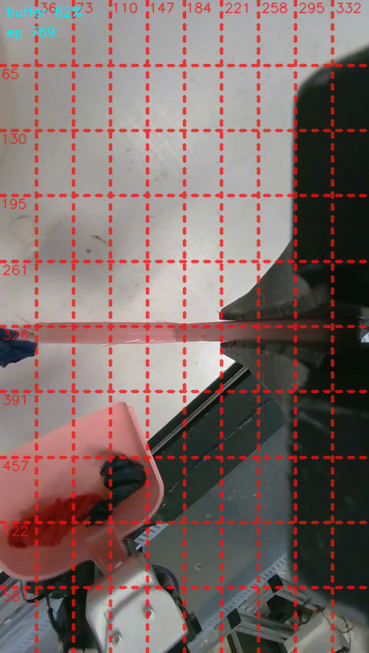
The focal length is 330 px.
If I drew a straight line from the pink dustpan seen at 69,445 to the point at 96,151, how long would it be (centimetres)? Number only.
25

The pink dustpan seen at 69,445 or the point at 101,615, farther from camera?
pink dustpan seen at 69,445

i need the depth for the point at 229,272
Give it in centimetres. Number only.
39

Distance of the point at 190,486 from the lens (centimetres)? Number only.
52

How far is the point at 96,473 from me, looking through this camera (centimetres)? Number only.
29

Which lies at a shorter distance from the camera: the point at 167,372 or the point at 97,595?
point at 97,595

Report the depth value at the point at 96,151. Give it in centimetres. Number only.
29

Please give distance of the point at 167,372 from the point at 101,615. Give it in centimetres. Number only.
26

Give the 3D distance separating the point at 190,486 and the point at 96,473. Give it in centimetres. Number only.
27

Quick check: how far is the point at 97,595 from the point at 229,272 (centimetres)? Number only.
31

